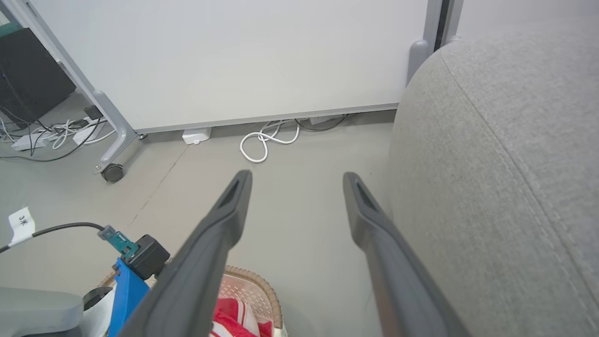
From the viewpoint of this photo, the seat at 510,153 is 14.3 centimeters away.
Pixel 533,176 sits 12.6 centimeters from the camera.
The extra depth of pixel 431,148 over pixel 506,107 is 5.1 centimeters.
